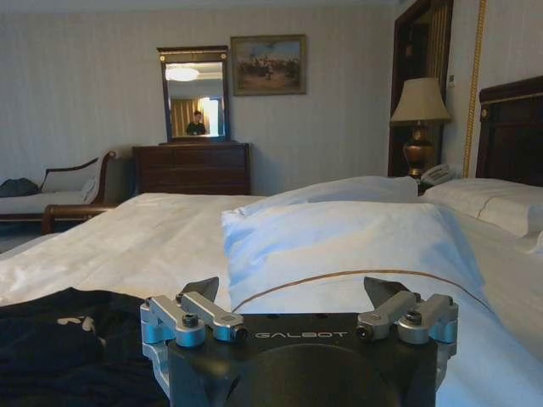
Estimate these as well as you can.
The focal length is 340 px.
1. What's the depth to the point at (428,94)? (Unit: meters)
2.29 meters
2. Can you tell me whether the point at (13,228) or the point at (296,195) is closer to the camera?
the point at (296,195)
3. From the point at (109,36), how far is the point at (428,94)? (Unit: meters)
3.15 meters
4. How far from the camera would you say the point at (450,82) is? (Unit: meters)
2.40 meters
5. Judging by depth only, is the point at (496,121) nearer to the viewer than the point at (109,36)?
yes
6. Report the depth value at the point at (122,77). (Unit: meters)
3.52 meters
